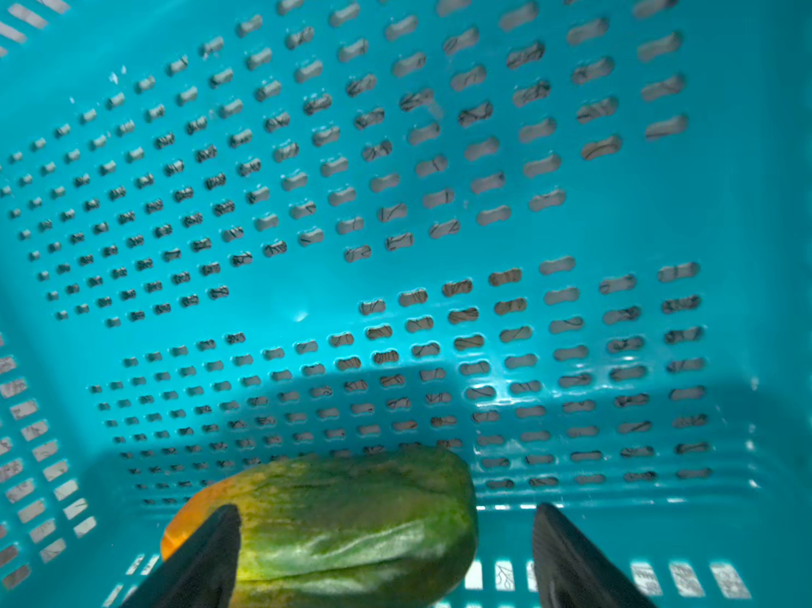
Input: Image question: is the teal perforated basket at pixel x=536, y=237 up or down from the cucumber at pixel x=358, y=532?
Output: Up.
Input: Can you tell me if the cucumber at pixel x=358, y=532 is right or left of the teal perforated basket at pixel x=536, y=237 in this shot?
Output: Left.
